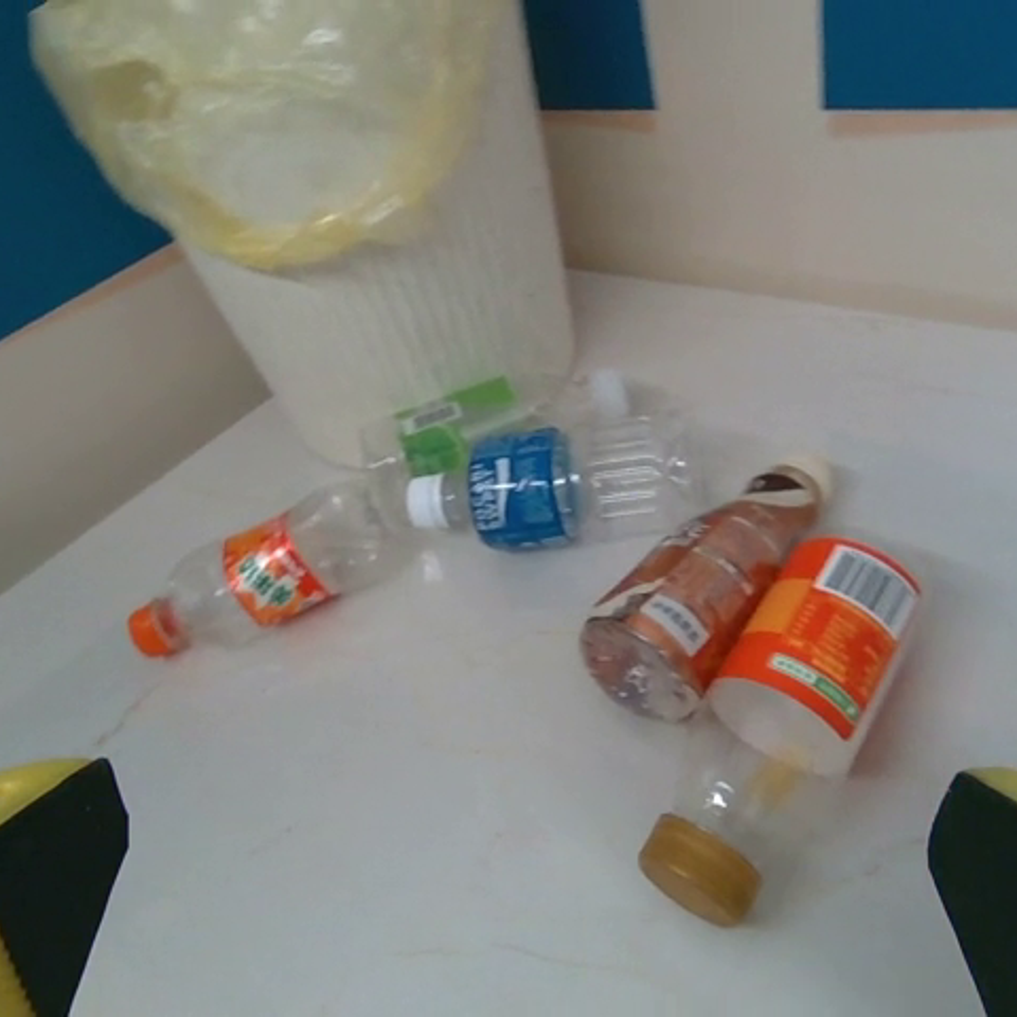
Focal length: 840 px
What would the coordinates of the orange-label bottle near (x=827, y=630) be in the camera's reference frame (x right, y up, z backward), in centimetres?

(11.6, -4.5, -30.8)

